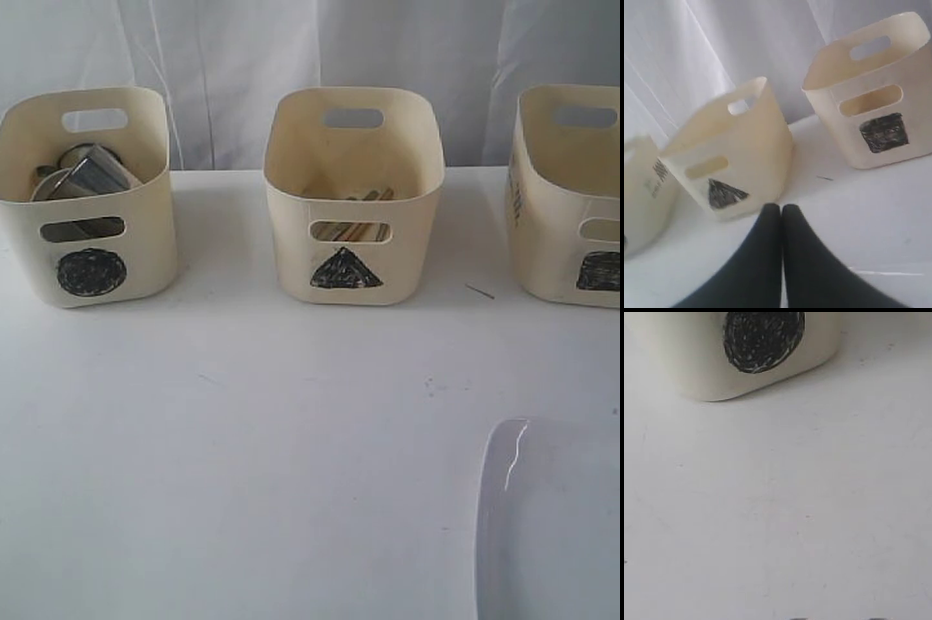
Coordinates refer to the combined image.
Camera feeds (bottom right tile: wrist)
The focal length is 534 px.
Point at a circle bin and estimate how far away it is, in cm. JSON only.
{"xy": [756, 345], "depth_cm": 40.0}
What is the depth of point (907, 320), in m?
0.514
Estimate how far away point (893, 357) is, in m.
0.462
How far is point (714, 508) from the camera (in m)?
0.338
